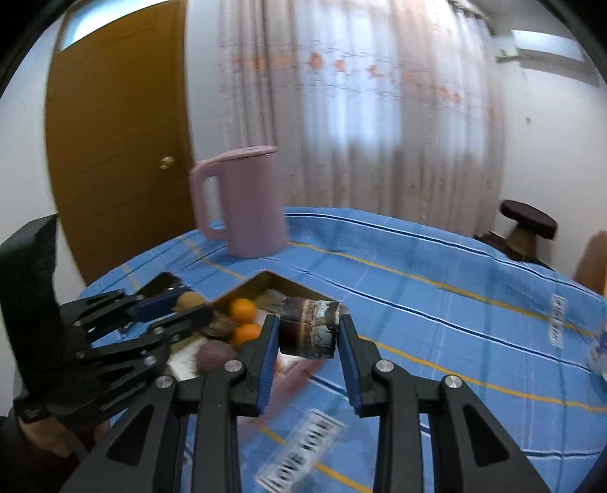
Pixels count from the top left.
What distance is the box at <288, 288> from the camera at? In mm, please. 328 mm
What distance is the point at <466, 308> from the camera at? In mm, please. 287 mm
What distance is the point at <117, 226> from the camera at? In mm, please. 823 mm
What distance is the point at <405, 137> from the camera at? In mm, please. 1152 mm
